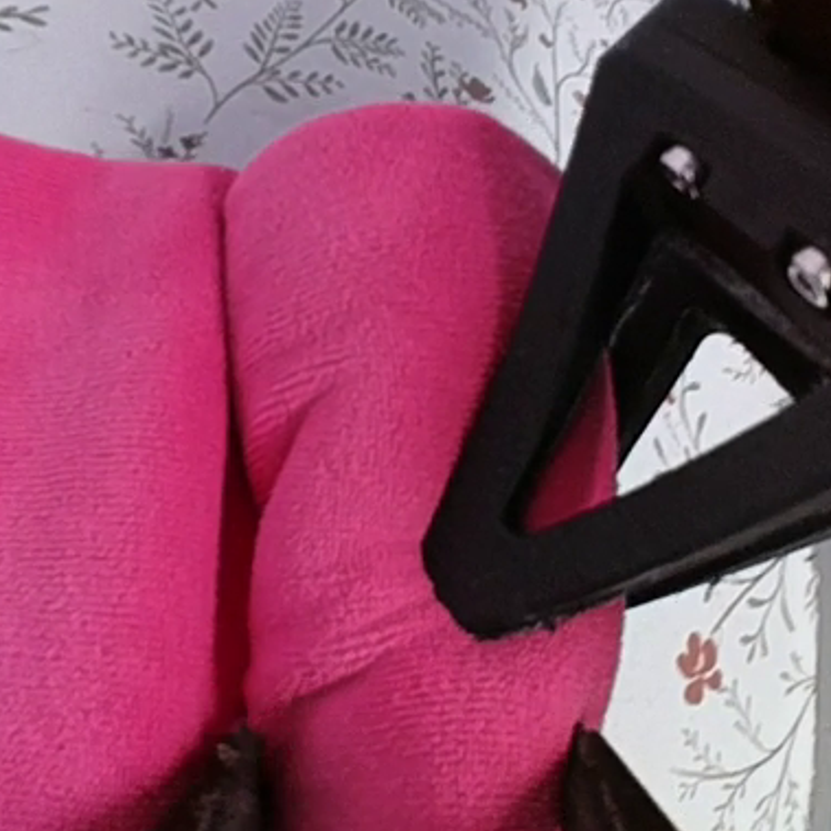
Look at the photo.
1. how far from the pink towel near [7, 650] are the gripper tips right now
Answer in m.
0.056
